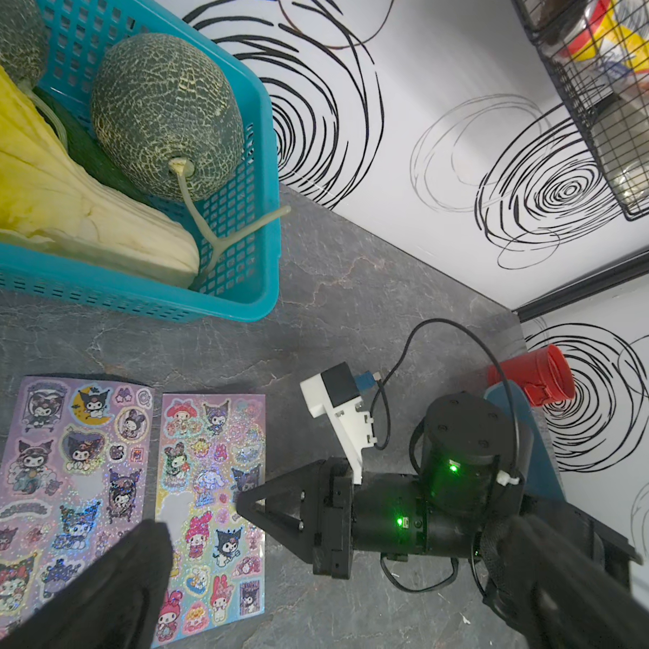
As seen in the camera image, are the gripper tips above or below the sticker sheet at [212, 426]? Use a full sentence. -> The gripper tips appear below the sticker sheet at [212, 426] in the camera image.
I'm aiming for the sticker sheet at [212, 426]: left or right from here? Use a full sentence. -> The sticker sheet at [212, 426] lies to the gripper's left.
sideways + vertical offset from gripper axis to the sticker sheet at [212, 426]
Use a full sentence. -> The in-plane displacement from the gripper axis to the sticker sheet at [212, 426] amounts to 0.112 meters left and 0.135 meters down.
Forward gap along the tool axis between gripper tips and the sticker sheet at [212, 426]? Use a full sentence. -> The axial distance from the jaws to the sticker sheet at [212, 426] is 0.193 meters.
